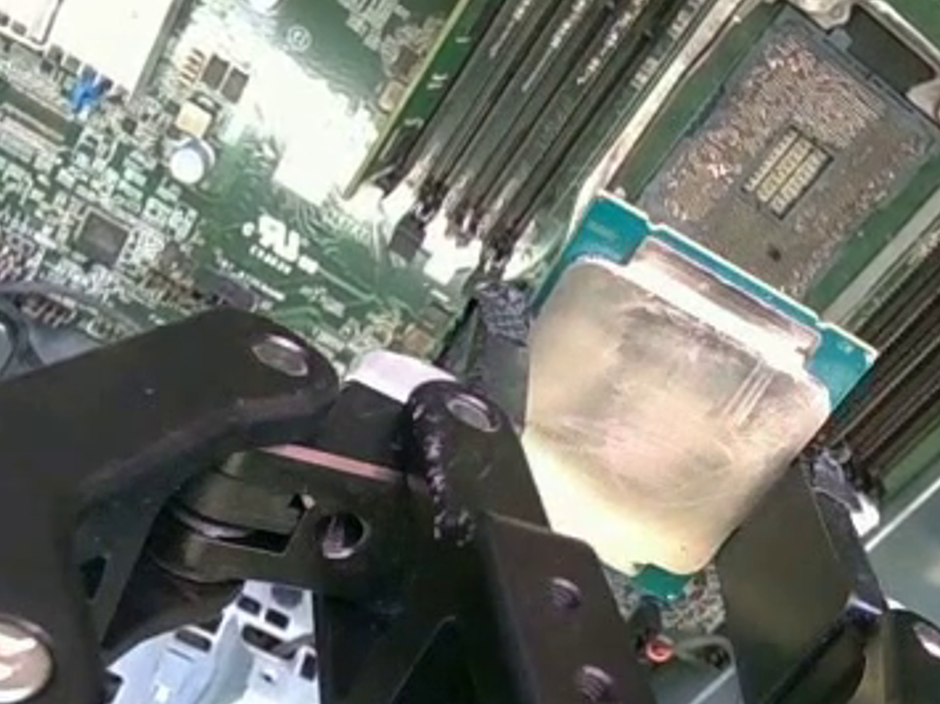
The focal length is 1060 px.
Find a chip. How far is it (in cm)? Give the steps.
Position in the image: (668, 390)
Edges: (530, 329), (775, 476)
Size in pixels = √((775 − 530)² + (476 − 329)²) = 286 px
True size ≈ 4.0 cm
Distance from the camera = focal length × true size ÷ size in pixels = 1060 × 4.0 ÷ 286 = 14.8 cm
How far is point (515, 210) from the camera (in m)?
0.259
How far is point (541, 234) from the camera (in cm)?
26.4
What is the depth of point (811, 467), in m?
0.150
